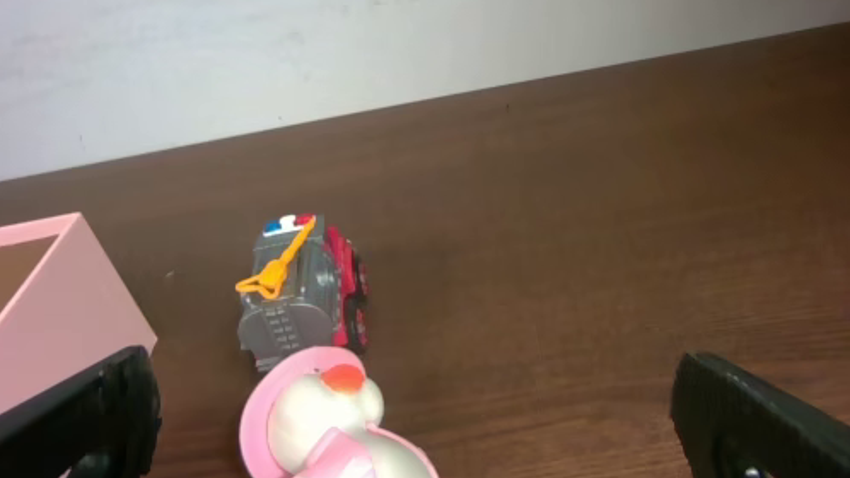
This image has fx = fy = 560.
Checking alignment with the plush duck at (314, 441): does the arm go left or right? Left.
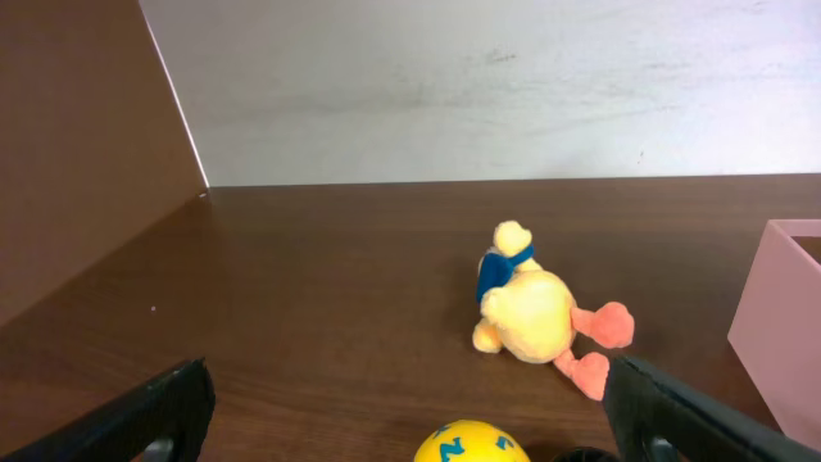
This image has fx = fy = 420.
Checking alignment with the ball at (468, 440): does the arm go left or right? Right.
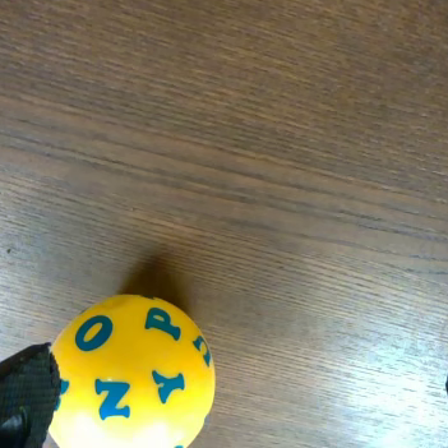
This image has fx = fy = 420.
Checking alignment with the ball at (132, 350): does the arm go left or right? Left.
